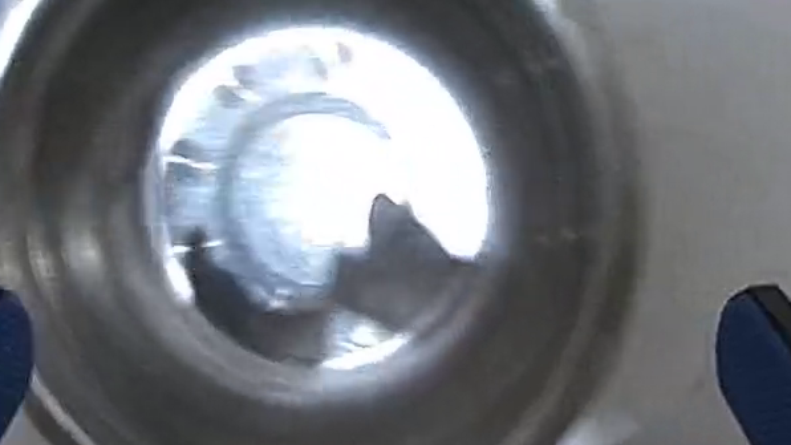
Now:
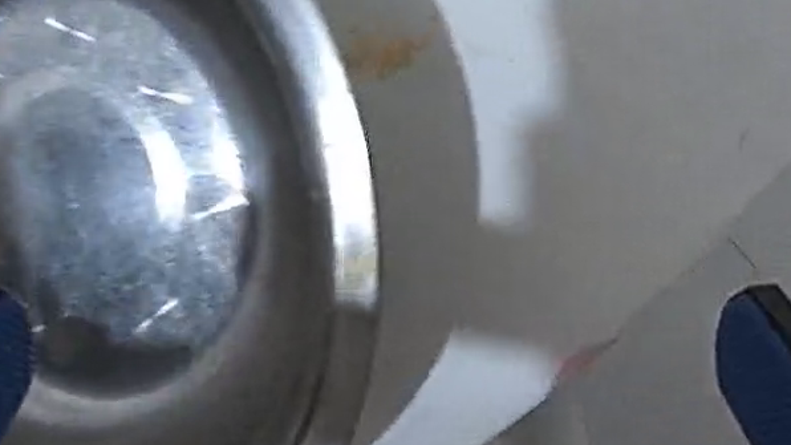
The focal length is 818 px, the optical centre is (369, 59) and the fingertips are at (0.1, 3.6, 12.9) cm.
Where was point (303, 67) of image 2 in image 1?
[609, 130]
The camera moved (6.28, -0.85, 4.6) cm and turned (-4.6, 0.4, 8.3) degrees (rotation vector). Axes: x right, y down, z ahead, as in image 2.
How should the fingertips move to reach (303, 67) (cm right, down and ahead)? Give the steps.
Same point in image 1: (609, 130)
Lens distortion: small
With the camera's turn undone = (609, 130) rotated by (4.6, -0.4, -8.3) degrees = (605, 30)
Parallax in x = 605 - 303 = 302 px
Pixels from centre = 605 - 369 = 236 px
Depth = (focal length × move right - pixels from centre × move ahead) / parallax = (818 × 6.28 - 236 × 4.6) / 302 = (5137.04 - 1085.6) / 302 = 4051.44 / 302 = 13.4 cm
Right of the camera = (x - centre x) × depth / focal length = (303 - 369) × 13.4 / 818 = -1.1 cm
Down from the camera = (y - centre y) × depth / focal length = (67 - 59) × 13.4 / 818 = 0.1 cm
Offset = (right, down, depth) - fingertips = (-1.1, 0.1, 13.4) - (0.1, 3.6, 12.9) = (-1.2, -3.5, 0.5) cm
Between the fingers? no
